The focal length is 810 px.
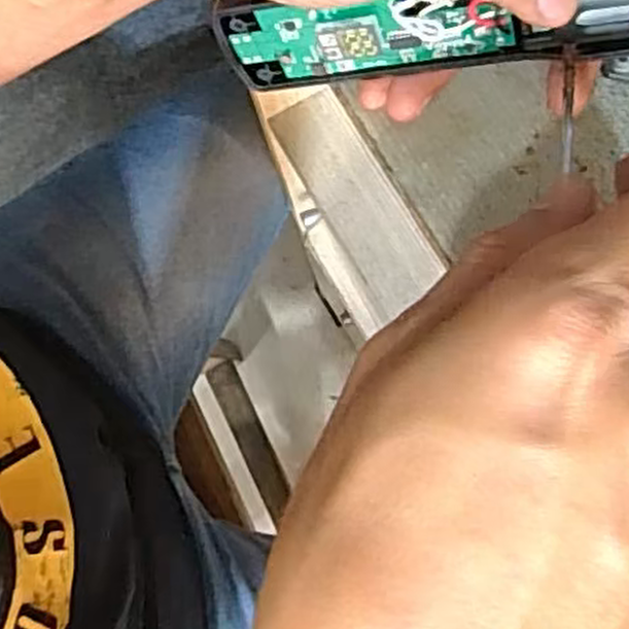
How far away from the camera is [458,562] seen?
0.473 ft

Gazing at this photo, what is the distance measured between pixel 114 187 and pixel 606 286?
0.500 meters

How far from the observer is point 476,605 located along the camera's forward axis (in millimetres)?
144

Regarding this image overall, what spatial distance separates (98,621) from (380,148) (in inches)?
10.38

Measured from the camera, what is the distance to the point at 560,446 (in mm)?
144

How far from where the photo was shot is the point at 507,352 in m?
0.146

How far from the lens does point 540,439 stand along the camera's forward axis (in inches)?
5.66

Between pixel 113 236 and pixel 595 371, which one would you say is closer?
pixel 595 371

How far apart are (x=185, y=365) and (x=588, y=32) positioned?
1.468 ft

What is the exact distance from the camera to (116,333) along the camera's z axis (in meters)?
0.560

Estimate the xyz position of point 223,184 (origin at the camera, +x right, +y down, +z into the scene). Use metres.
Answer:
(-0.071, -0.105, 0.640)

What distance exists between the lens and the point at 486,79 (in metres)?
0.256

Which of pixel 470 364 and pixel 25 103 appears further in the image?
pixel 25 103

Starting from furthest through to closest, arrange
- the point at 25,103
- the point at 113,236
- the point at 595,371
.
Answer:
the point at 25,103
the point at 113,236
the point at 595,371

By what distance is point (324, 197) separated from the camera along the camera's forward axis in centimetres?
53.7

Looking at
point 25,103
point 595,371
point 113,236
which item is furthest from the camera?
point 25,103

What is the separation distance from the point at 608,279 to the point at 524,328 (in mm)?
20

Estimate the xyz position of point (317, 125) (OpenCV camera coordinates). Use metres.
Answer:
(0.002, -0.131, 0.544)

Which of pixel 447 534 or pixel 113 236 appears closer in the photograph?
pixel 447 534

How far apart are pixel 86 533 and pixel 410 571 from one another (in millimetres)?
285

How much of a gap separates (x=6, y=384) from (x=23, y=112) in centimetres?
50.0

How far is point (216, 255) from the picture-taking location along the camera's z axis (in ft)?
2.049

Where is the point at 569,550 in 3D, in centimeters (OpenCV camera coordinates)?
(4.6, 4.1, 14.5)
